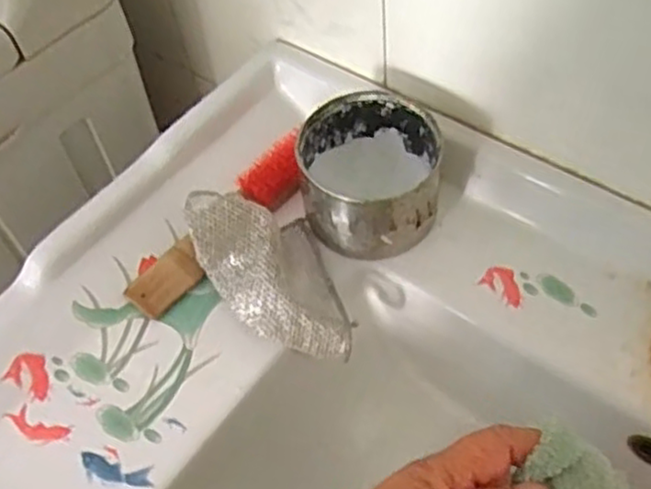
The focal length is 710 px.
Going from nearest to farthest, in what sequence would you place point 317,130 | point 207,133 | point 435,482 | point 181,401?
point 435,482
point 181,401
point 317,130
point 207,133

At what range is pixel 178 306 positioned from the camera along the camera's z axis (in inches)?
20.10

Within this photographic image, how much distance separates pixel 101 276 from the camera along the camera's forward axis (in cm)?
51.8

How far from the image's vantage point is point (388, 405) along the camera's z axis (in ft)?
1.85

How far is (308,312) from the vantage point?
485 millimetres

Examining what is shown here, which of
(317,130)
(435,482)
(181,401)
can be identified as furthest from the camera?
(317,130)

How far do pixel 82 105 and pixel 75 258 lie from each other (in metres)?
0.15

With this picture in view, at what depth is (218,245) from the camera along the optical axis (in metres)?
0.48

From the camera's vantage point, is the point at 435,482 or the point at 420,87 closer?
the point at 435,482

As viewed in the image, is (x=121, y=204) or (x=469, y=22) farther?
(x=121, y=204)

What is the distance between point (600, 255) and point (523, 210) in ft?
0.21

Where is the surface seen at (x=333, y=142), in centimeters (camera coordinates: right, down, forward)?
(0.7, -7.9, 54.5)

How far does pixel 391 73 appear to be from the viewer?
1.836ft

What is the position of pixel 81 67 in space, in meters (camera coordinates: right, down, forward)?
(-0.194, -0.141, 0.573)

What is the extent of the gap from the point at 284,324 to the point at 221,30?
32.3 cm

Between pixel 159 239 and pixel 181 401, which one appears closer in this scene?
pixel 181 401

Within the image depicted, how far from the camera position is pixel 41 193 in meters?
0.62

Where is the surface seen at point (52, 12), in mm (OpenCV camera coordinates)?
(-204, -174, 540)

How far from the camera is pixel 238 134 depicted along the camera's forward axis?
23.09 inches

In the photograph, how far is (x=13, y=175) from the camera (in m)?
0.58

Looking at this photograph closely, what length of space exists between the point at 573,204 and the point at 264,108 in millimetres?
262

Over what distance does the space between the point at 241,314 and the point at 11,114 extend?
244 mm

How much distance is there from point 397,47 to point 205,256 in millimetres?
208
